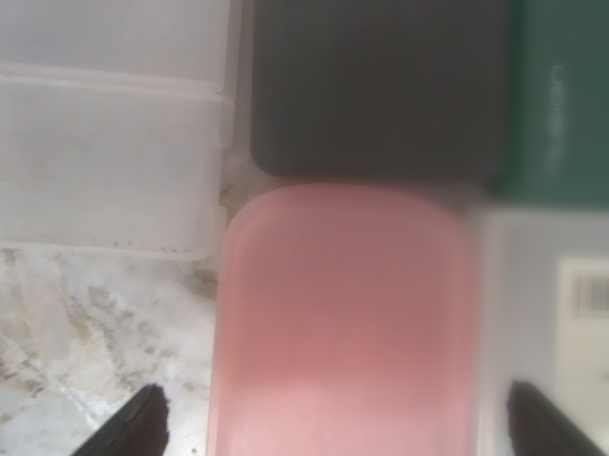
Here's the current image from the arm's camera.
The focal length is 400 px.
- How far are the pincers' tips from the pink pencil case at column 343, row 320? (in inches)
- 0.9 in
